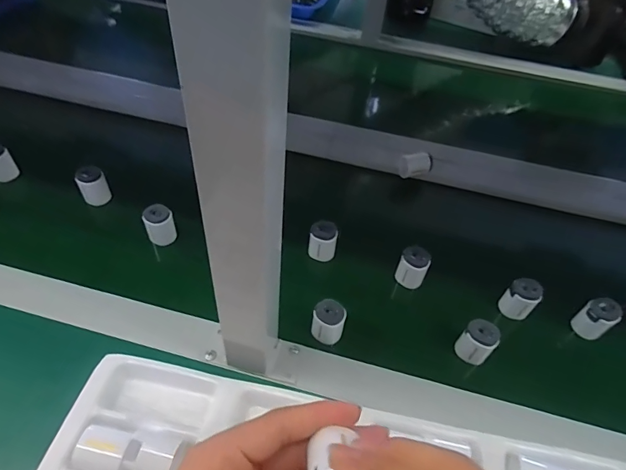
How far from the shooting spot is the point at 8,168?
20.68 inches

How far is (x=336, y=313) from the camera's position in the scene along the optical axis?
0.394 m

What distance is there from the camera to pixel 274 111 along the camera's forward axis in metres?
0.207

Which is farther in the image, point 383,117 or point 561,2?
point 383,117

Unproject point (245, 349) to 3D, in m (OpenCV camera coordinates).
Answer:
(-0.057, 0.096, 0.350)

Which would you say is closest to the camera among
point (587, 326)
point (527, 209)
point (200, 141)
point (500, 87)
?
point (200, 141)

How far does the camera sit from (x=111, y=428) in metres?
0.317

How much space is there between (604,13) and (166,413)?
97.1cm

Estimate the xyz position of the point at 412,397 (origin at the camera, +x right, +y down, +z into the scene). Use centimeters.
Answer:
(11.8, 19.3, 49.4)

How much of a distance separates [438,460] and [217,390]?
0.222m

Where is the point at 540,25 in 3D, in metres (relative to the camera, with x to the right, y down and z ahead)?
(0.434, -0.400, 0.793)

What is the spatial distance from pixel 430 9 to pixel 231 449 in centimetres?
97.3

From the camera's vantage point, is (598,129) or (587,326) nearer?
(587,326)

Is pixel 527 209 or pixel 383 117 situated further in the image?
pixel 383 117

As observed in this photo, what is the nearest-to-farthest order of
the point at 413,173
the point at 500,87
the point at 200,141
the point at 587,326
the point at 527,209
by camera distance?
the point at 200,141
the point at 587,326
the point at 413,173
the point at 527,209
the point at 500,87

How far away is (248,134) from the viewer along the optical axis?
0.206 meters

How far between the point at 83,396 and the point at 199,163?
241mm

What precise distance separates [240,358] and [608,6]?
90.3 centimetres

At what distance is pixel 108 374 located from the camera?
0.345m

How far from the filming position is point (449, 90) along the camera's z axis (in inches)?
36.96

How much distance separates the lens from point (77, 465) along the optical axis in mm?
299

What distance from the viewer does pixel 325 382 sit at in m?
0.490

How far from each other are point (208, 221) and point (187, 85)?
8.4 centimetres
